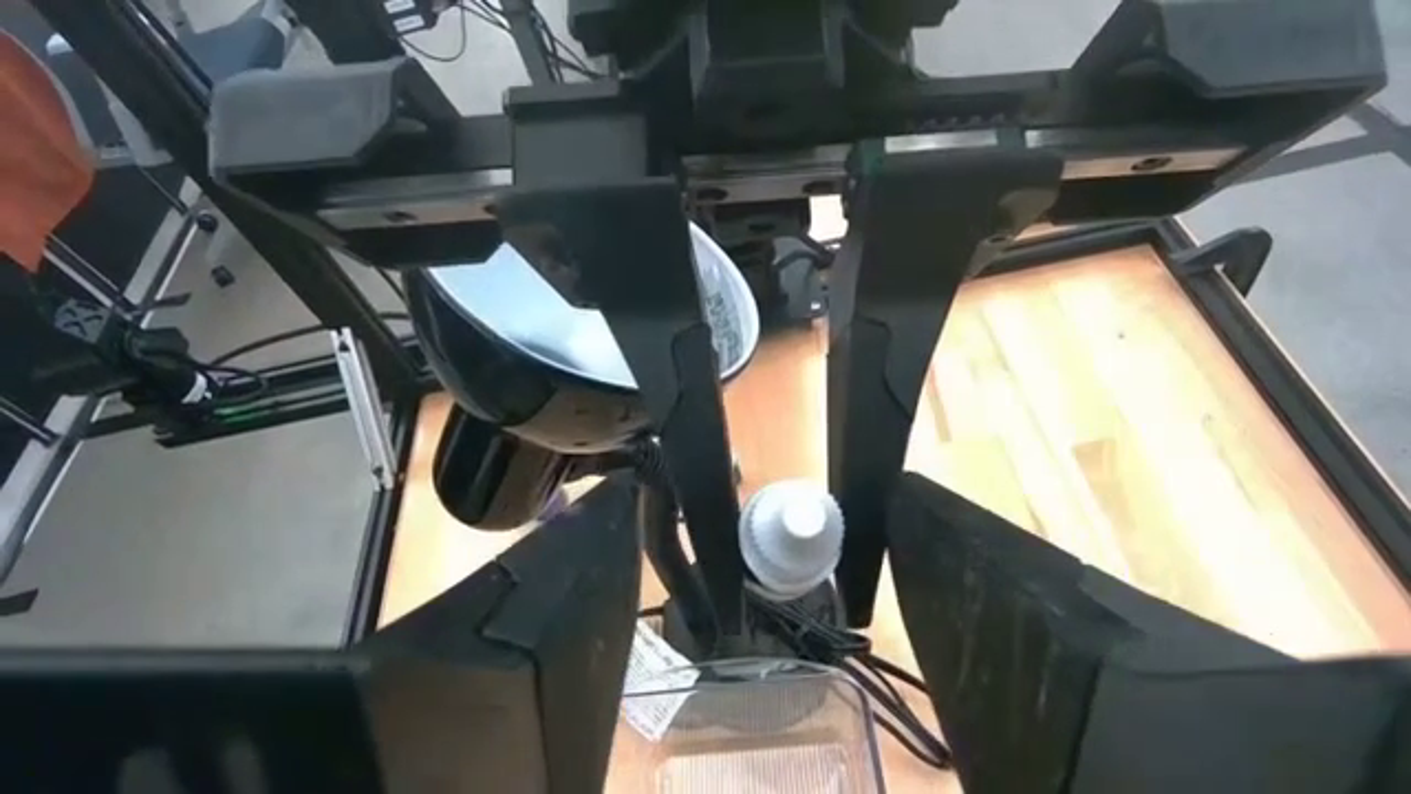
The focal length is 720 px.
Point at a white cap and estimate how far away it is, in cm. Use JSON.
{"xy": [790, 519], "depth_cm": 11.4}
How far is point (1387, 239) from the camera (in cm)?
160.6
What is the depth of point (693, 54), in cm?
11.6
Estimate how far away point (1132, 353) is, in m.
0.582
